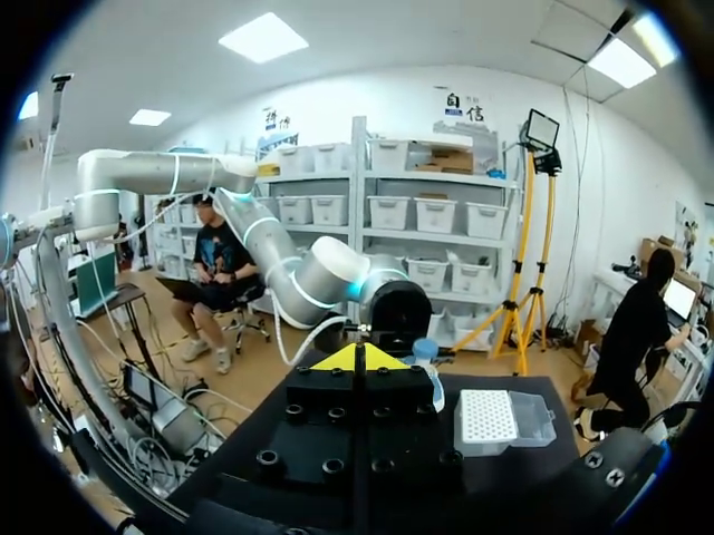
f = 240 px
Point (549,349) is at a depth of 60.4in.
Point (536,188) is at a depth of 62.2in.
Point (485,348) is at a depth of 62.1in.
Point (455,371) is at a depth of 57.5in.
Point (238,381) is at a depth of 51.2in.
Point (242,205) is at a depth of 20.6in.
